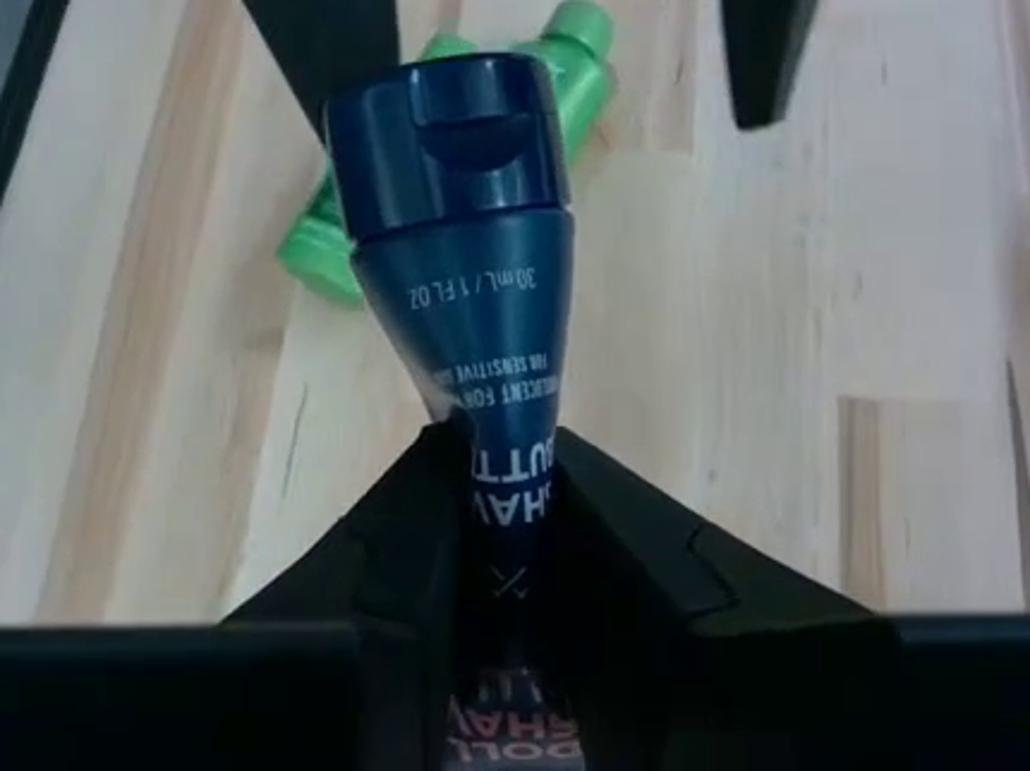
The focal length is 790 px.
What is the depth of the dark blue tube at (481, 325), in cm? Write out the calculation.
True size ≈ 5.7 cm
Endpoints: (429, 64), (531, 573)
Size in pixels = √((531 − 429)² + (573 − 64)²) = 519 px
Depth = focal length × true size / size in pixels = 790 × 5.7 / 519 = 8.7 cm
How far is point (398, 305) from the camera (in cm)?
8.9
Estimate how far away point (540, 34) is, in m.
0.288
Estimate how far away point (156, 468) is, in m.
0.268
